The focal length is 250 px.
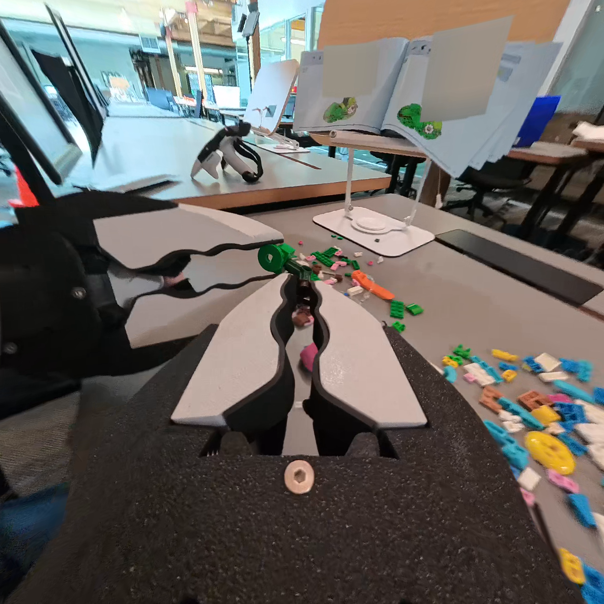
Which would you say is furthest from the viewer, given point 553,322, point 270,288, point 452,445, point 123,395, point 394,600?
point 553,322

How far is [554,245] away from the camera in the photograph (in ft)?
5.082

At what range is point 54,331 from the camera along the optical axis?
125 mm

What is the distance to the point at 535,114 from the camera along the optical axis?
1.354m

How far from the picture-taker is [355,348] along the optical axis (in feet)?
0.277

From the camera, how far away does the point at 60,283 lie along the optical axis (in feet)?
0.400

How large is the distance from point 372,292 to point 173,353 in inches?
11.21

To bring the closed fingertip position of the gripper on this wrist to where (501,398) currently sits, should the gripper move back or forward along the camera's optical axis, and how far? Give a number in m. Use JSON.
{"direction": "forward", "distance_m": 0.090}

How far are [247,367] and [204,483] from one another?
3.2 cm

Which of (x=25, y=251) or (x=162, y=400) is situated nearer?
(x=162, y=400)

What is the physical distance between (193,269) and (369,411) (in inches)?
15.31

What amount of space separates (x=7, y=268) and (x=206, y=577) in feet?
0.516

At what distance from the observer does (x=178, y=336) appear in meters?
0.137

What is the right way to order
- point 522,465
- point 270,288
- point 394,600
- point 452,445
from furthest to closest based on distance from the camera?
point 522,465
point 270,288
point 452,445
point 394,600

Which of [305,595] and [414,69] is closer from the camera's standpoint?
[305,595]

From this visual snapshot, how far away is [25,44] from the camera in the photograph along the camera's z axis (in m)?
4.086

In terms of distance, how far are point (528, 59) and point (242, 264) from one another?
478mm

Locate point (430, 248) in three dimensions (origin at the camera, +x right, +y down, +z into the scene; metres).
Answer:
(0.246, -0.102, 0.486)

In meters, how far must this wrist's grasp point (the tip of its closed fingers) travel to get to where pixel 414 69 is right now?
0.435

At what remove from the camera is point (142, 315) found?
0.436 ft

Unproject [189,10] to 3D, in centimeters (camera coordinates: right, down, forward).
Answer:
(-211.8, -548.4, 477.3)

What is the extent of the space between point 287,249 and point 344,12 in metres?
0.529

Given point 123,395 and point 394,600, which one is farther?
point 123,395

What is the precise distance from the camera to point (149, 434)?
0.196ft

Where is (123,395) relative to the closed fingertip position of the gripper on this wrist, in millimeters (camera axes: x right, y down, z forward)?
(-160, 93, 84)

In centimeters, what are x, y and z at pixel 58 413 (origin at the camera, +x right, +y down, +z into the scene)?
(-88.4, 40.4, 92.0)

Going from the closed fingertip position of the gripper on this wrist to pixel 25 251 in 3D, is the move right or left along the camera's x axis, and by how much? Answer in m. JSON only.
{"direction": "left", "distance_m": 0.129}
